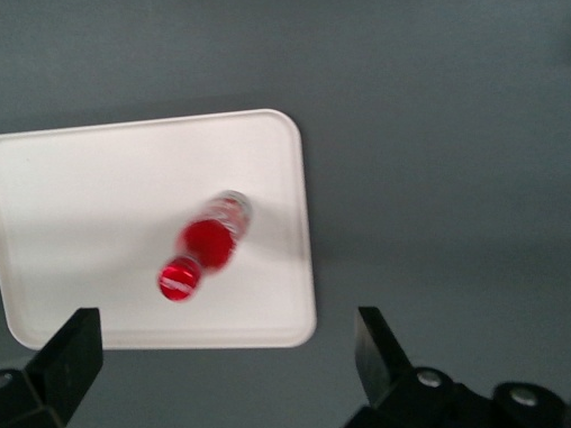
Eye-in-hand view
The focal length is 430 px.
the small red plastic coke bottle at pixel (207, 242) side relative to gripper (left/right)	left
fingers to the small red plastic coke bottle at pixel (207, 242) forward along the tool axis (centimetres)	19
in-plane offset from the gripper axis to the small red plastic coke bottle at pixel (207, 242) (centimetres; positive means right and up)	-3, -3
